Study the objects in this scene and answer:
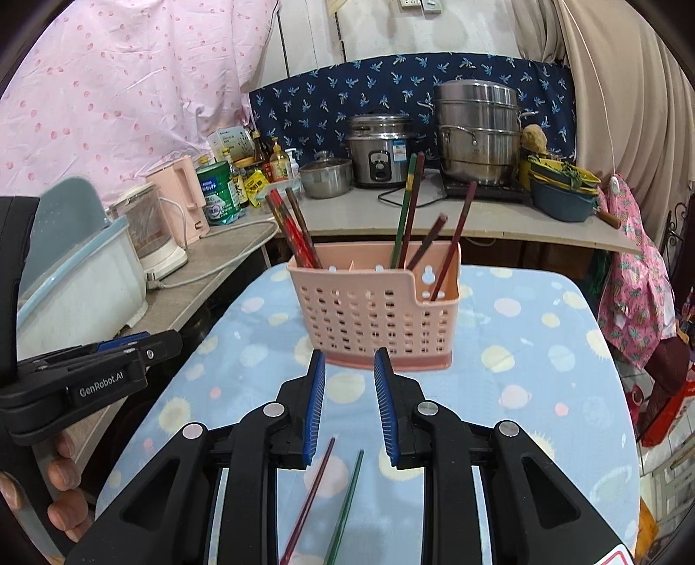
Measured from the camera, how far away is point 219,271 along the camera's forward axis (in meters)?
0.492

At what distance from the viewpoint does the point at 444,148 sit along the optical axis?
2.314ft

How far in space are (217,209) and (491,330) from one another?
83.3 centimetres

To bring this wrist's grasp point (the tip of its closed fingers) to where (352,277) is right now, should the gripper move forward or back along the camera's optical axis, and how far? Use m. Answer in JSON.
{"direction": "forward", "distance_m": 0.134}

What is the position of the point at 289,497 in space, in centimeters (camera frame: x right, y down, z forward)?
(-6.1, 21.0, 21.1)

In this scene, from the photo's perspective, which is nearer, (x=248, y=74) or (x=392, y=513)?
(x=392, y=513)

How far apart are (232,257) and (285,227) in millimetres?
295

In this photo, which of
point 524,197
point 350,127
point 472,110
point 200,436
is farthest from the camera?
point 350,127

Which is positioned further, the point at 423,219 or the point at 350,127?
the point at 350,127

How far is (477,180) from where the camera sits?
0.680 m

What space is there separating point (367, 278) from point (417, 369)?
143 millimetres

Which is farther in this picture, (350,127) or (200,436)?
(350,127)

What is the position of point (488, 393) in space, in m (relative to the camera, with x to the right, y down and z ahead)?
(0.164, 0.120, 0.273)

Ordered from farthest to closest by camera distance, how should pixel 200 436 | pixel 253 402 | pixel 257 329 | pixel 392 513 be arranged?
1. pixel 257 329
2. pixel 253 402
3. pixel 392 513
4. pixel 200 436

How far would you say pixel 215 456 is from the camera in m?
0.062

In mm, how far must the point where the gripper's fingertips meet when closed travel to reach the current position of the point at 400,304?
153

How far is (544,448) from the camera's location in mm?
196

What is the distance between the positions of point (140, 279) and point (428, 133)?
3.602 ft

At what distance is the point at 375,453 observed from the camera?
24.4 centimetres

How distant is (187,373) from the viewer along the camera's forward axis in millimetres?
367

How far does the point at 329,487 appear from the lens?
0.716 feet

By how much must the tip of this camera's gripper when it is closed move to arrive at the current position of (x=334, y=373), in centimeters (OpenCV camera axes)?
(-2.1, 6.9, 21.2)

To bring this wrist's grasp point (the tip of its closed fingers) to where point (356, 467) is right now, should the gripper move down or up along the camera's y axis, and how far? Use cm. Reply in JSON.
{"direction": "down", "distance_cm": 14.3}

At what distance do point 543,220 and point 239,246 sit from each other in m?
0.786

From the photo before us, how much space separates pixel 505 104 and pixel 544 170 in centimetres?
21.0

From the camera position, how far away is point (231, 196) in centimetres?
79.5

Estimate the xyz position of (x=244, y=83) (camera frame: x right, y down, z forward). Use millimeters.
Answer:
(-473, -938, 873)
